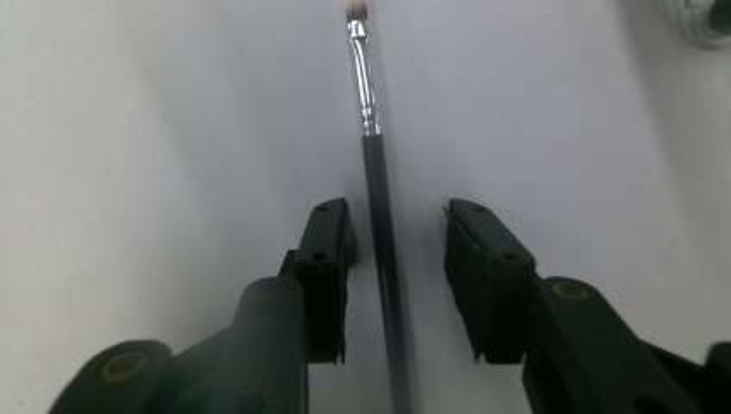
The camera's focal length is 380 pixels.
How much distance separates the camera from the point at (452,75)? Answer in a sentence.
It's 10.2 cm away.
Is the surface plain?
Yes, it is a plain, pale surface.
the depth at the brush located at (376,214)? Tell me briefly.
Somewhere near 10.6 cm.
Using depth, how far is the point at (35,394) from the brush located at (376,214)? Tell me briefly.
Somewhere around 12.7 cm.
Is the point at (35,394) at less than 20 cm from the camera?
Yes.
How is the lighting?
Dim and soft
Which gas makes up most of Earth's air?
Nitrogen
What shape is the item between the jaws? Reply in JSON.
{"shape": "long and thin"}
